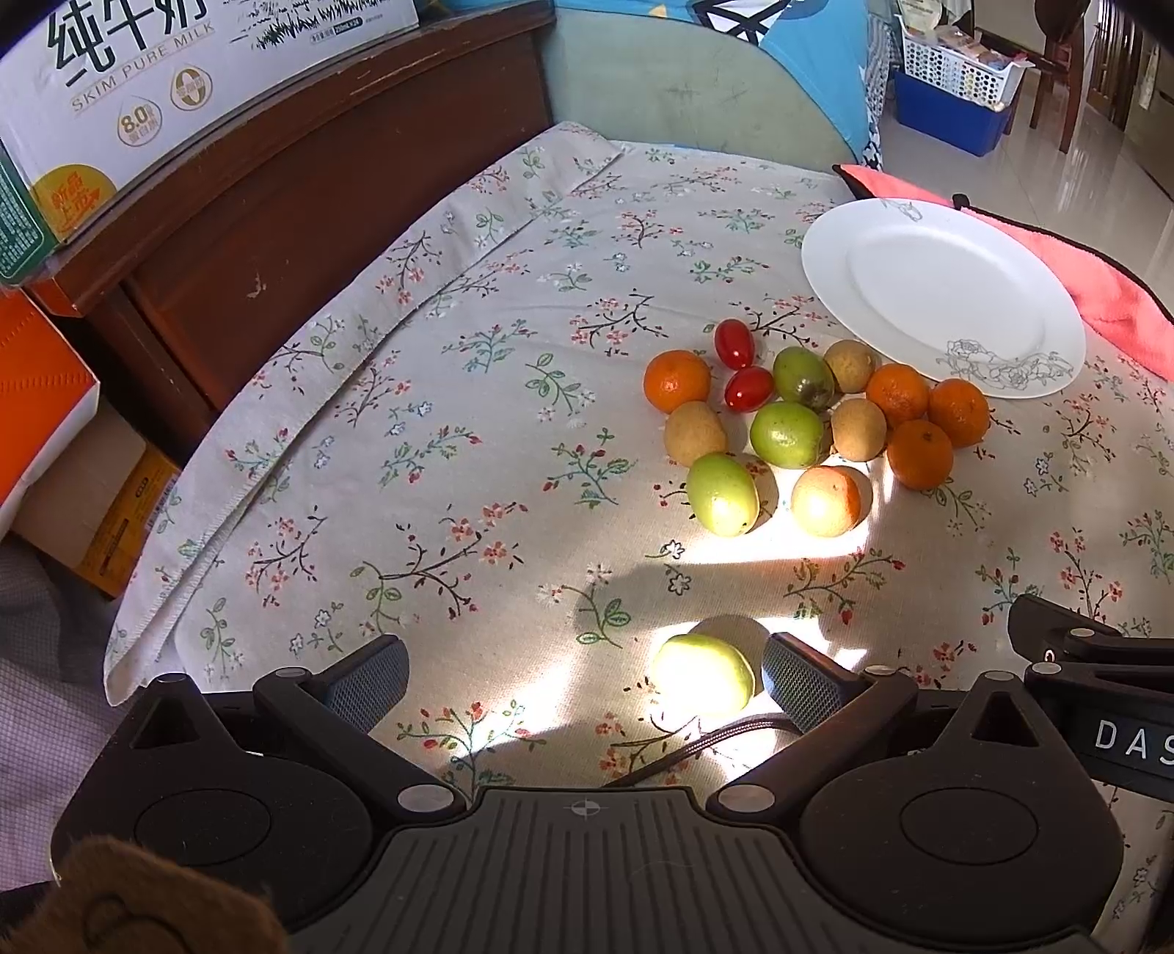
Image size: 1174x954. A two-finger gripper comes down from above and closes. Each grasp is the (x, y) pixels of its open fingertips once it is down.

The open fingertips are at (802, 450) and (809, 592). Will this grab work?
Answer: Yes

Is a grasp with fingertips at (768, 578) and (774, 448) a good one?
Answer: No

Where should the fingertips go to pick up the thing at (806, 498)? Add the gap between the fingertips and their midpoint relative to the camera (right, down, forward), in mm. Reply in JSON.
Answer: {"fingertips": [[803, 578], [835, 462]], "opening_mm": 60, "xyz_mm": [96, 4, 212]}

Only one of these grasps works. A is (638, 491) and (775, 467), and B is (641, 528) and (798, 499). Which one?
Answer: A

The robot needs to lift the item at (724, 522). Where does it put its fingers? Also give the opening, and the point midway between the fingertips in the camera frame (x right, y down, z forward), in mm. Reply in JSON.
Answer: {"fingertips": [[657, 494], [756, 467]], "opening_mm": 46, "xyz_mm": [51, -12, 229]}

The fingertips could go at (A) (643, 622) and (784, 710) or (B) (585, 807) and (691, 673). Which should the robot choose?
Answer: A

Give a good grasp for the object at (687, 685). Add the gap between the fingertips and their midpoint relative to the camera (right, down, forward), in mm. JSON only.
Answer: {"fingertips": [[618, 645], [795, 693]], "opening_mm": 67, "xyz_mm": [42, 58, 187]}

